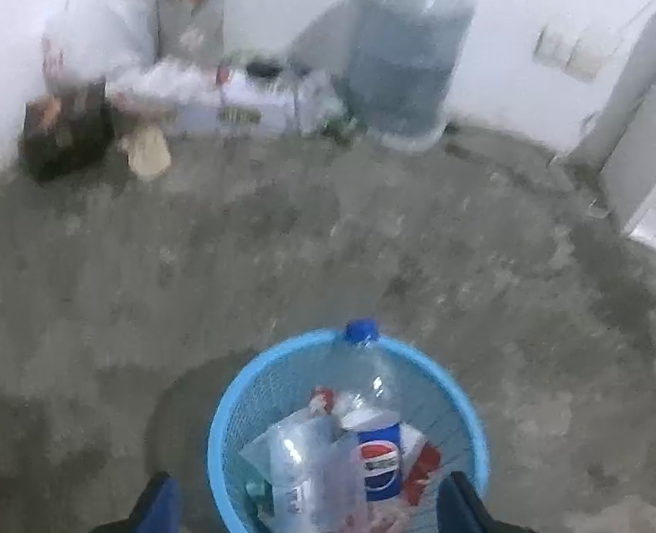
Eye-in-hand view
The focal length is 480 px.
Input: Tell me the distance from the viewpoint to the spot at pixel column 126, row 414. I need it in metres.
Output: 0.582
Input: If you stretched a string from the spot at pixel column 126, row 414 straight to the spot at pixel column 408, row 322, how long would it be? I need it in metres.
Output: 0.449
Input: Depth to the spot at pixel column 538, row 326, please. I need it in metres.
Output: 0.793
